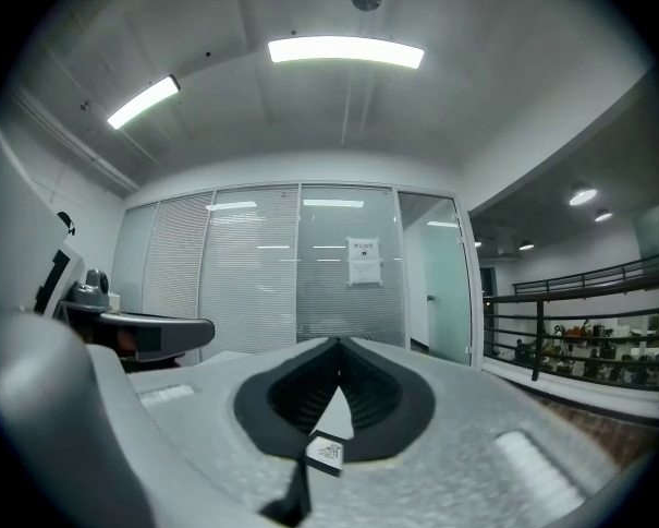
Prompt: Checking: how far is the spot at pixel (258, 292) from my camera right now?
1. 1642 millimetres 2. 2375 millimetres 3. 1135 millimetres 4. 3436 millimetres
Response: 1

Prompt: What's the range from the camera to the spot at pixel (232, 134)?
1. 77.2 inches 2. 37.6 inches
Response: 1

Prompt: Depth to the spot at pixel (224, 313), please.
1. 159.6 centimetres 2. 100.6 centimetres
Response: 1

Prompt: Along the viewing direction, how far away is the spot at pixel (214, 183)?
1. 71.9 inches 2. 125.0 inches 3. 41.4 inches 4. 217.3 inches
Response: 1

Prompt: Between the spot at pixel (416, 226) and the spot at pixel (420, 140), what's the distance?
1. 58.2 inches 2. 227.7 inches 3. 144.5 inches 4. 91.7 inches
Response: 1

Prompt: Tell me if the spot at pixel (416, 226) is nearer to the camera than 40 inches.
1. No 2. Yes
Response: 1

